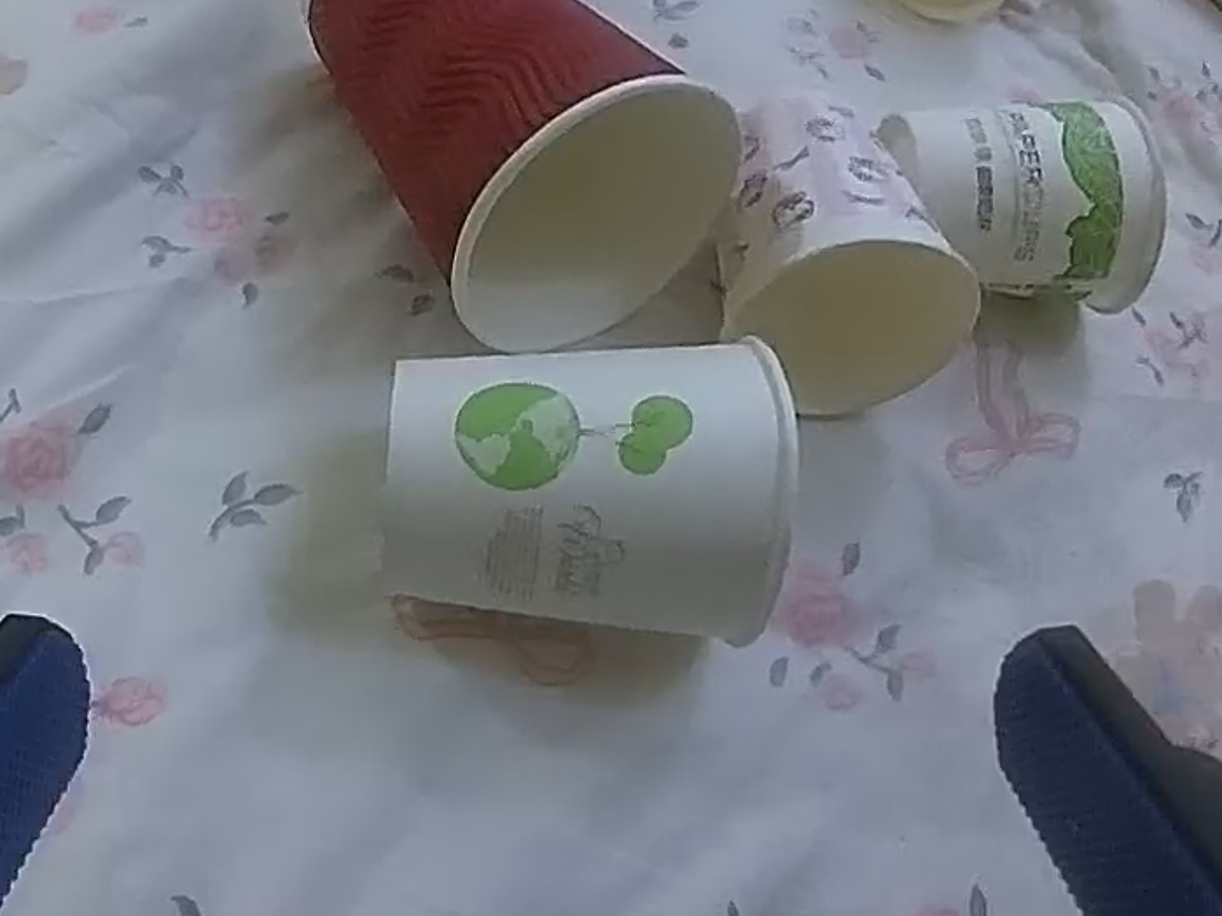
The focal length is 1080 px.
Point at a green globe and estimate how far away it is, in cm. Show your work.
Position in the image: (514, 437)
Endpoints: (462, 407), (569, 461)
Apparent size = √((569 − 462)² + (461 − 407)²) = 120 px
Actual size ≈ 2.4 cm
Distance = focal length × actual size ÷ apparent size = 1080 × 2.4 ÷ 120 = 21.6 cm
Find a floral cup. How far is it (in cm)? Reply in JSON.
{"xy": [838, 259], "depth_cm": 25.7}
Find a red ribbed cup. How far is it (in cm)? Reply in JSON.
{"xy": [513, 126], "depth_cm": 24.1}
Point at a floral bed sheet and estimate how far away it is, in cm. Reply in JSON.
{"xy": [355, 860], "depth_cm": 20.4}
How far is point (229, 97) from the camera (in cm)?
32.0
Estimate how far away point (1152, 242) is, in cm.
29.5
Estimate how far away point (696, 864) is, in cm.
22.1
